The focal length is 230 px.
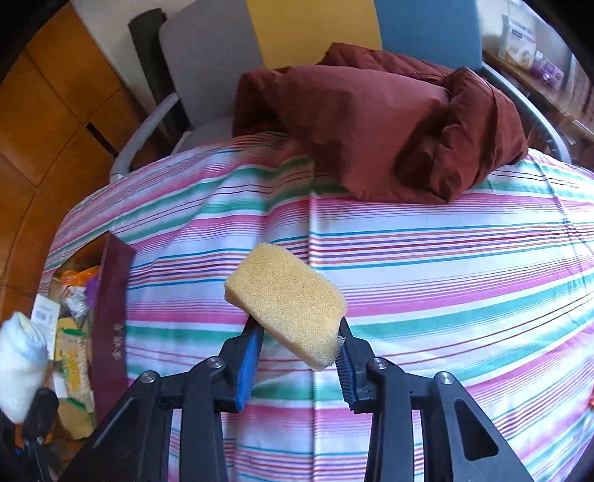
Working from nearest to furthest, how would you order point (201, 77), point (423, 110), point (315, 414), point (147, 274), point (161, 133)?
point (315, 414) < point (423, 110) < point (147, 274) < point (201, 77) < point (161, 133)

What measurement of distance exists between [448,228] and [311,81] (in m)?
0.20

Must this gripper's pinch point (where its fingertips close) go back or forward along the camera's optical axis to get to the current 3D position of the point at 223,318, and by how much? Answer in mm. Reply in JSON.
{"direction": "forward", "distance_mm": 60}

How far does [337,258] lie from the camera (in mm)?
184

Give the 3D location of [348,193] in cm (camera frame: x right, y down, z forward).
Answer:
(5.0, -6.3, 20.7)

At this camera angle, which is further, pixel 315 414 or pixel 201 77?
pixel 201 77

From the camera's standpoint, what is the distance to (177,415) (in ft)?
0.48

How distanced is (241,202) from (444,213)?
0.21 m

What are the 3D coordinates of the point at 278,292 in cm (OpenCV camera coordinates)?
(-0.8, 1.5, 10.1)

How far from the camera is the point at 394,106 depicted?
0.16 meters

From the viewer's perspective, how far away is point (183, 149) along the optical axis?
72.9 cm

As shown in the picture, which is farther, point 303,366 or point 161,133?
point 161,133

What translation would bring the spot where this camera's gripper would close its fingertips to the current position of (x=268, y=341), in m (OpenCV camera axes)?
(-0.022, 0.027, 0.040)

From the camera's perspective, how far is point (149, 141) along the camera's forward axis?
1.01 metres

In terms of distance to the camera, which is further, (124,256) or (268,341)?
(124,256)

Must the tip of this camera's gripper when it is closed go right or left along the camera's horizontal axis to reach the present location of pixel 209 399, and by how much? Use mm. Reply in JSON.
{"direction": "left", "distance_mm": 28}

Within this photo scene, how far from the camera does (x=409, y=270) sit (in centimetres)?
16.9

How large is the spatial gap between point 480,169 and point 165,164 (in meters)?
0.45

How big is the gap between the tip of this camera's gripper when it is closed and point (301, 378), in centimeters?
5.5

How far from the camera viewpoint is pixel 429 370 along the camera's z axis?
0.13 m

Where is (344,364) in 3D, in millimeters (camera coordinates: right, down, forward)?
(20, 43, 85)

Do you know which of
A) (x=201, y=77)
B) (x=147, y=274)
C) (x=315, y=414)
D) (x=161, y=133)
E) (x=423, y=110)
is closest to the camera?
(x=315, y=414)

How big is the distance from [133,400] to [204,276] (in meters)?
0.16

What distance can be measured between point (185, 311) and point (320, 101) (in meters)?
0.24

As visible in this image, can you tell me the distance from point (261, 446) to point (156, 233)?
0.875 ft

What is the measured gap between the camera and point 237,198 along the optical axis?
0.24m

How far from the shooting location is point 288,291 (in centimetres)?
10.2
